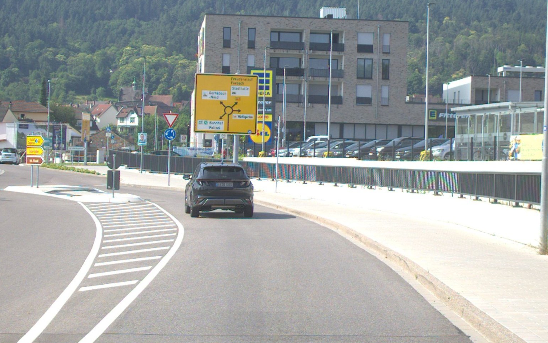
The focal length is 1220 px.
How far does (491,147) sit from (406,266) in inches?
1483

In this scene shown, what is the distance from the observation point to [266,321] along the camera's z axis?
39.3ft

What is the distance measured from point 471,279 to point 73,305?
5.20 m

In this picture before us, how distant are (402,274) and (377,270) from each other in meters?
0.68

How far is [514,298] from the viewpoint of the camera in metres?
13.4

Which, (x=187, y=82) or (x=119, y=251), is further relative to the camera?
(x=187, y=82)

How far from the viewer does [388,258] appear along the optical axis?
65.8 feet

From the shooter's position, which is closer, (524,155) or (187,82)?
(524,155)

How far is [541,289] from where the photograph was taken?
14.4m

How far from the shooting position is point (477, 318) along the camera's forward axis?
11.9 metres

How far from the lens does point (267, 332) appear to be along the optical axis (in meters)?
11.3

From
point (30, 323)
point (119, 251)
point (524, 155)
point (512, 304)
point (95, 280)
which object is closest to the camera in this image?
point (30, 323)

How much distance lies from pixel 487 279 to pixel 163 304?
14.7 feet

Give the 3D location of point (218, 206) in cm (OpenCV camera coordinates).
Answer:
(-166, 105, 3636)

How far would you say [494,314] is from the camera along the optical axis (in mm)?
11959

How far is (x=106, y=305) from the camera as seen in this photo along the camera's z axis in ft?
42.7

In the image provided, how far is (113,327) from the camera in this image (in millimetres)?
11387

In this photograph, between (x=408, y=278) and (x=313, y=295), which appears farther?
(x=408, y=278)

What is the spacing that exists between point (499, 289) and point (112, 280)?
5028 millimetres

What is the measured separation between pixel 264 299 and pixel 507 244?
1029 centimetres

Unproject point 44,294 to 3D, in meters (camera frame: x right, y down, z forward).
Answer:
(-2.68, 1.42, 14.23)

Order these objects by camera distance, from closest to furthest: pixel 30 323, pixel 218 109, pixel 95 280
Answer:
pixel 30 323
pixel 95 280
pixel 218 109

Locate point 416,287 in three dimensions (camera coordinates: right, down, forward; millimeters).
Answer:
(1807, 1459, 15529)
